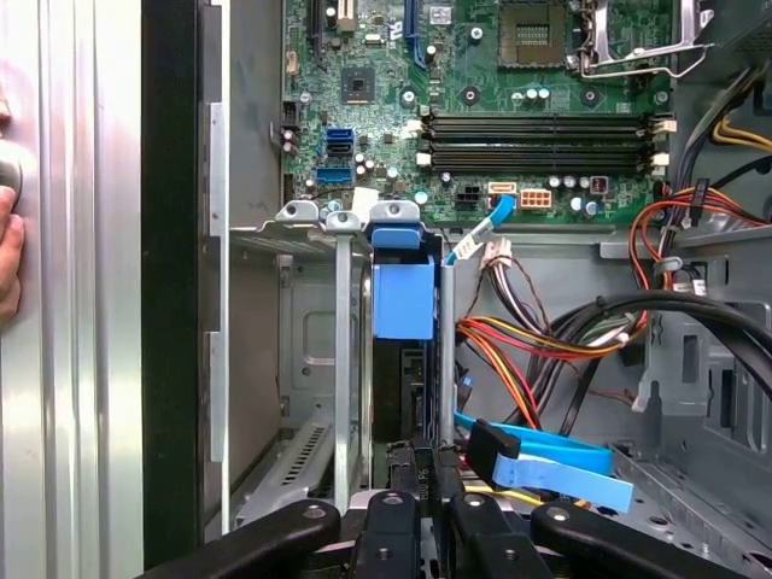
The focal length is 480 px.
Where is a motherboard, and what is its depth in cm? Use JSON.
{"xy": [449, 105], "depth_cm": 30.7}
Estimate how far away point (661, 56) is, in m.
0.288
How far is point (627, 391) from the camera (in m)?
0.322
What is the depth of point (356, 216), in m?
0.167
